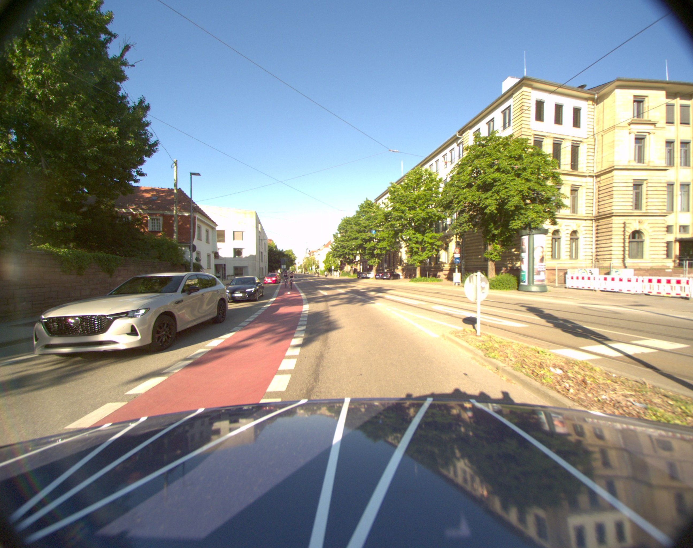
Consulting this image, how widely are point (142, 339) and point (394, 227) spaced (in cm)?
2780

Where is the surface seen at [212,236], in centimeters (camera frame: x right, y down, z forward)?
(-1817, -534, 3269)

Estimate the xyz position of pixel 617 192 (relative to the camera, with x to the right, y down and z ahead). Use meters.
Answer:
(26.18, -8.14, 23.66)

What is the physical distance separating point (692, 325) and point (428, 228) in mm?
28528

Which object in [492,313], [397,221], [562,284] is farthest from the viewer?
[397,221]

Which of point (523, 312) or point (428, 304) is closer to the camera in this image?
point (523, 312)

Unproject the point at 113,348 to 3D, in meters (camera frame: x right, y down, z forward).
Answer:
(-4.16, 1.28, 4.32)

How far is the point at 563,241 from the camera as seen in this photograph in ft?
81.7

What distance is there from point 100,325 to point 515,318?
35.0ft

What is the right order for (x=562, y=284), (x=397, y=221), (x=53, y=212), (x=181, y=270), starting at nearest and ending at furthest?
(x=53, y=212), (x=181, y=270), (x=562, y=284), (x=397, y=221)

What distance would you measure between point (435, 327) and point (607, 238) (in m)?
29.4

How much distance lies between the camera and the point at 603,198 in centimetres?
2454

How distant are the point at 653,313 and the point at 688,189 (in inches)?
1157

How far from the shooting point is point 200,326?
6698mm

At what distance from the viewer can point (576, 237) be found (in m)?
25.5

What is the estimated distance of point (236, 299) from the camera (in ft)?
42.3

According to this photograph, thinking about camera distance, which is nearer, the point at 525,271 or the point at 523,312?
the point at 523,312

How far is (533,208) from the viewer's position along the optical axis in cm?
1846

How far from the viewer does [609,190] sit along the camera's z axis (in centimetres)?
2399

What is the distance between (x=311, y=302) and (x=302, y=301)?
0.61 metres

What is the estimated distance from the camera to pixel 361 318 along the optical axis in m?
8.82

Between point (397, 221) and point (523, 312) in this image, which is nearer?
point (523, 312)

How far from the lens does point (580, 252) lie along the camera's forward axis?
25582mm
